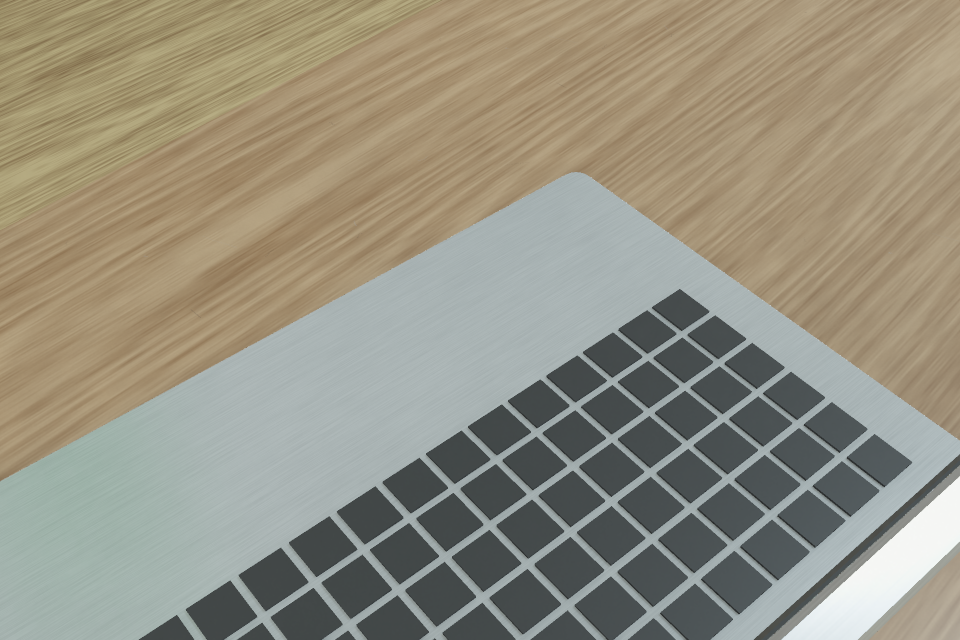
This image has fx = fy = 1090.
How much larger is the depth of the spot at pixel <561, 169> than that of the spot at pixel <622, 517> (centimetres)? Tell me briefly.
14.8 cm.
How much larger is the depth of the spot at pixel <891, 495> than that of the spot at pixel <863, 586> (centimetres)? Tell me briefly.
23.2 cm.
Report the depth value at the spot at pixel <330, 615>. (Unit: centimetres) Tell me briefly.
33.9 cm from the camera.
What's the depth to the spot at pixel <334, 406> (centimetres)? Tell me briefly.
39.7 cm or so.
